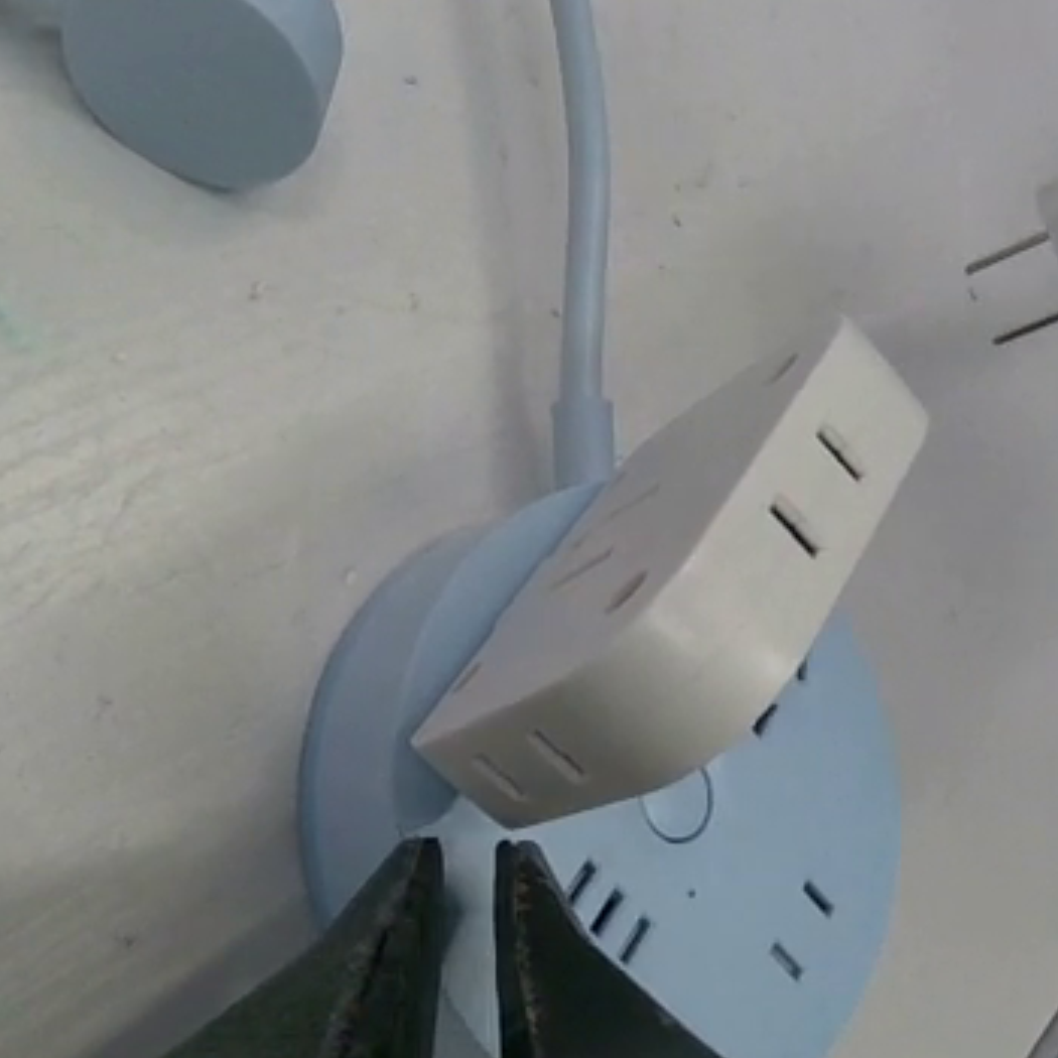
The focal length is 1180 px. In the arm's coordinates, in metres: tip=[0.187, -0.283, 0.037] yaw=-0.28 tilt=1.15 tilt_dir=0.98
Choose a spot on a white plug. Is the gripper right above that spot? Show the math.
White plug: pixel (651, 642)
Where the gripper would land: (452, 861)
Gap right in the image ≈ -0.007 m (measured parallel to the ground, though from here the point appears right of the landing spot)
Gap up in the image ≈ 0.019 m
Image right, in the arm's axes = (cos(yaw), sin(yaw)) = (cos(-0.28), sin(-0.28)) = (0.961, -0.276)
Image up, in the arm's axes = (-sin(yaw), cos(yaw)) = (0.276, 0.961)
Move = gap right × image right + gap up × image up = -0.007 × (0.961, -0.276) + 0.019 × (0.276, 0.961) = (-0.001, 0.020) m
Target = tip + move = (0.187, -0.283) + (-0.001, 0.020) = (0.186, -0.263) m
Distance to move = √((-0.001)² + 0.020²) = 0.02002 m
Lined up (within 0.02 m)? 0.02002 ≥ 0.02, so no
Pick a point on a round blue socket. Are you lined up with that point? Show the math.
Round blue socket: pixel (739, 890)
Where the gripper would land: (452, 861)
Gap right in the image ≈ 0.056 m
Gap up in the image ≈ -0.003 m
Image right, in the arm's axes = (cos(yaw), sin(yaw)) = (cos(-0.28), sin(-0.28)) = (0.961, -0.276)
Image up, in the arm's axes = (-sin(yaw), cos(yaw)) = (0.276, 0.961)
Move = gap right × image right + gap up × image up = 0.056 × (0.961, -0.276) + (-0.003) × (0.276, 0.961) = (0.053, -0.018) m
Target = tip + move = (0.187, -0.283) + (0.053, -0.018) = (0.240, -0.301) m
Distance to move = √(0.053² + (-0.018)²) = 0.056 m
Lined up (within 0.02 m)? 0.056 ≥ 0.02, so no
